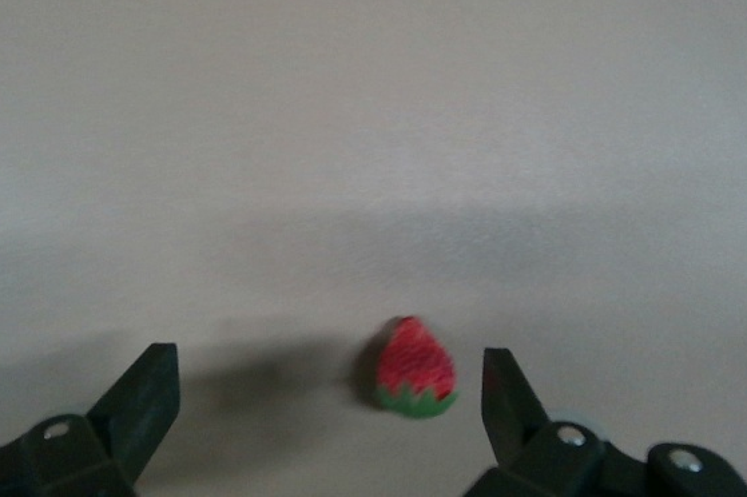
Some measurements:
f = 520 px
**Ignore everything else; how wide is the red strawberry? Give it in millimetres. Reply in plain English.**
The real-world width of the red strawberry is close to 28 millimeters.

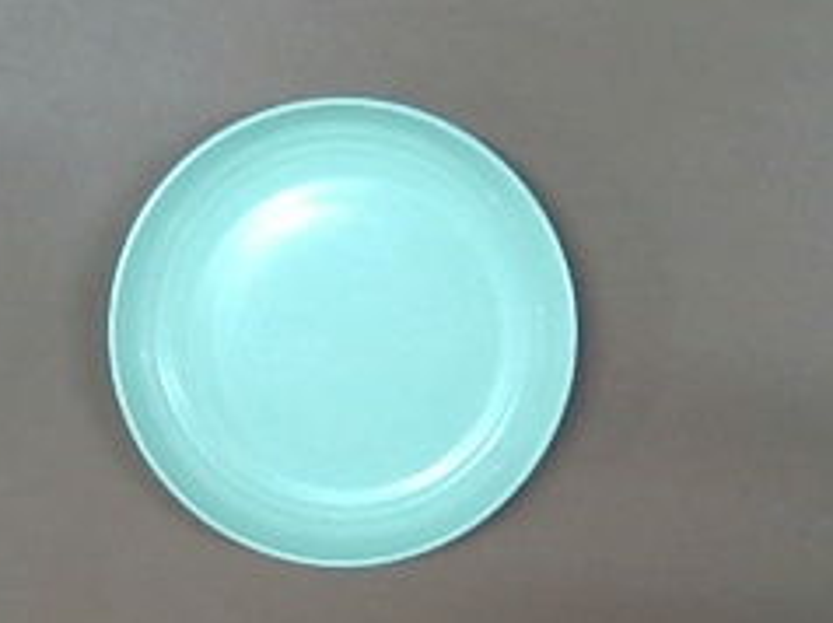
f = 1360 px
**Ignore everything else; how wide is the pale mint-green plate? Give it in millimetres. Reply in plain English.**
The real-world width of the pale mint-green plate is close to 198 millimeters.

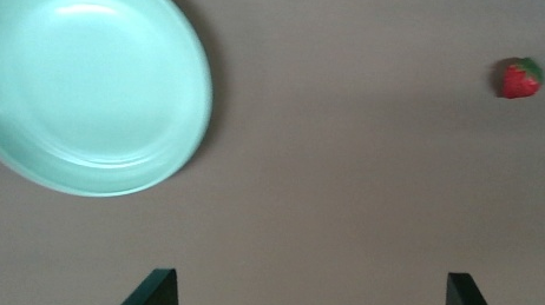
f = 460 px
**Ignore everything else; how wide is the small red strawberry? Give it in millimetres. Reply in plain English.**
The real-world width of the small red strawberry is close to 30 millimeters.

